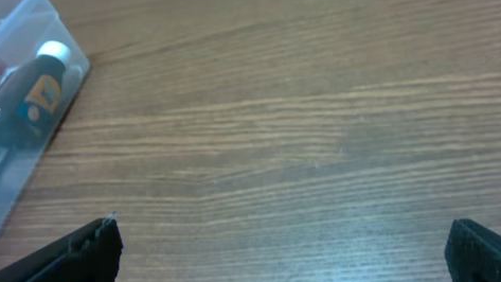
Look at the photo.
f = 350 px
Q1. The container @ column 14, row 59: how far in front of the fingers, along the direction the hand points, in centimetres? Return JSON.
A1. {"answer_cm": 22.6}

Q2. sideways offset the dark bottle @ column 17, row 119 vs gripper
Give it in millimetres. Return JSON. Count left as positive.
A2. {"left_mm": 232}

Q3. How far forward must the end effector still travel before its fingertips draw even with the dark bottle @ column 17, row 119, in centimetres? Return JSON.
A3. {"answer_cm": 19.7}

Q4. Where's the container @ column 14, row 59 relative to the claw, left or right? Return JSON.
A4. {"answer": "left"}

